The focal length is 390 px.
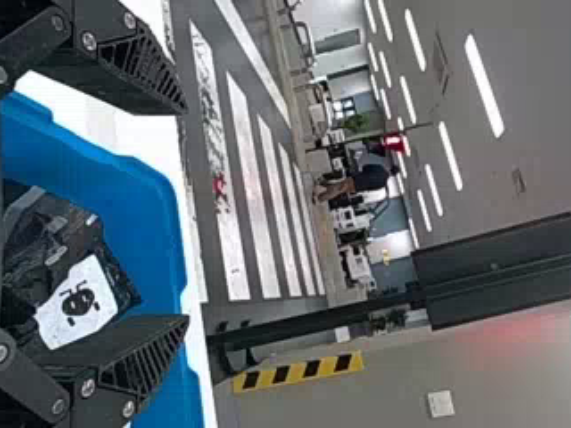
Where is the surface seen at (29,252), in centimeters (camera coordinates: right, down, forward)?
(-16.4, 2.5, 26.7)

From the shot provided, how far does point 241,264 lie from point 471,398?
179.2 centimetres

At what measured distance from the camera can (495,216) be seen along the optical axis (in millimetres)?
4917

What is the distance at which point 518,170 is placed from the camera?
3.913 meters

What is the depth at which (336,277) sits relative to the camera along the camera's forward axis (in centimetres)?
712.5

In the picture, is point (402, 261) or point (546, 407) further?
point (402, 261)

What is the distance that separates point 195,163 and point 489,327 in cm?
206.5

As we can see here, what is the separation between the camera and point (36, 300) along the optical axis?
9.96 inches

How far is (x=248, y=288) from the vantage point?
3.052 meters

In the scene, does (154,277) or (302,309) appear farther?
(302,309)

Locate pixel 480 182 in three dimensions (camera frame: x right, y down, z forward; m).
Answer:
(2.717, -0.436, 5.128)

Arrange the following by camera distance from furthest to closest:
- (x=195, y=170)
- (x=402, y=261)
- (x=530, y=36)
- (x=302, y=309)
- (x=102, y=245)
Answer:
1. (x=402, y=261)
2. (x=302, y=309)
3. (x=530, y=36)
4. (x=195, y=170)
5. (x=102, y=245)

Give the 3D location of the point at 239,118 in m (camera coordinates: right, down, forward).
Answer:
(-0.442, -0.953, 3.918)

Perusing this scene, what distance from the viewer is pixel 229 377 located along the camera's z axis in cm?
233.4

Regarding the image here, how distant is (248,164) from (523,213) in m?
3.020

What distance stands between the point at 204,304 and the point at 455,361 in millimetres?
1452

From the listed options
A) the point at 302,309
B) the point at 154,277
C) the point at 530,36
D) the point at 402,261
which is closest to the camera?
the point at 154,277

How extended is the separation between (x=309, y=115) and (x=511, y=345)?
5.809 m

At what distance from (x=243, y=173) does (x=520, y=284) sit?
2.599 meters

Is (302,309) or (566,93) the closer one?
(566,93)

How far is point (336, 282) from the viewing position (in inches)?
278.83

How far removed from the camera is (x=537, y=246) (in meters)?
1.466

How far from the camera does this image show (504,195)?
14.540 feet
